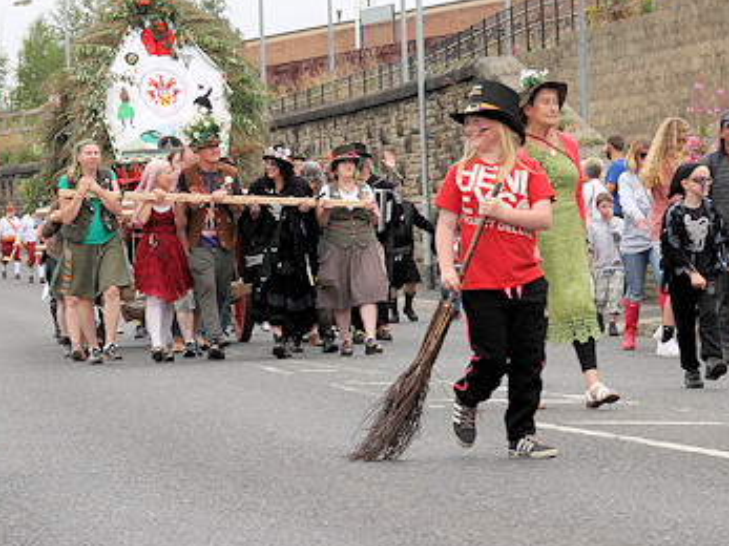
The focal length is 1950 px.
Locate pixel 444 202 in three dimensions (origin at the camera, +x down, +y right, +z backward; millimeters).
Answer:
(-347, 393, -9602)

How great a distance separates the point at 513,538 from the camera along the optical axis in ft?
23.1

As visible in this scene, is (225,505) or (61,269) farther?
(61,269)

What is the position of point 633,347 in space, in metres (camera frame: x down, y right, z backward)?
(0.72, 2.60, -18.84)

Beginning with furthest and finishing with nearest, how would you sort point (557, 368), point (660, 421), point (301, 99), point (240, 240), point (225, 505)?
point (301, 99) > point (240, 240) > point (557, 368) > point (660, 421) > point (225, 505)

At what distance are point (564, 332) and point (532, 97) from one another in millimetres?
1432

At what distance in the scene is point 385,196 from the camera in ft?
69.0

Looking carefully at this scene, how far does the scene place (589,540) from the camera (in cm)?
697

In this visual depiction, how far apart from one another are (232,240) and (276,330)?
998 millimetres

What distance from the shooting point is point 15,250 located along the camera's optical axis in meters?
50.2

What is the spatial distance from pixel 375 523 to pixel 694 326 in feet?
22.8

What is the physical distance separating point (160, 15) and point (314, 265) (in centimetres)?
594

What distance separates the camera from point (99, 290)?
18243 mm

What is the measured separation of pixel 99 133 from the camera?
74.9ft

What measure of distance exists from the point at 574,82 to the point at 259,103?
54.0 feet

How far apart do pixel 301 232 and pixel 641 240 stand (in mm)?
3346

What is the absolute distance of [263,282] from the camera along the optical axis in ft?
62.4

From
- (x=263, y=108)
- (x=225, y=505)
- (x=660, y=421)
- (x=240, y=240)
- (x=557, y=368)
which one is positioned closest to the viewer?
(x=225, y=505)

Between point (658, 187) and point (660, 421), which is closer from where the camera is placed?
point (660, 421)

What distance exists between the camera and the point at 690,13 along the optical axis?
36.1 m

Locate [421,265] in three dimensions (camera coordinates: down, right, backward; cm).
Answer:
(-15, 112, -3865)

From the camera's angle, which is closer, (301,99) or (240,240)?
(240,240)

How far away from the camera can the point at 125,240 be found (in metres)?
19.1
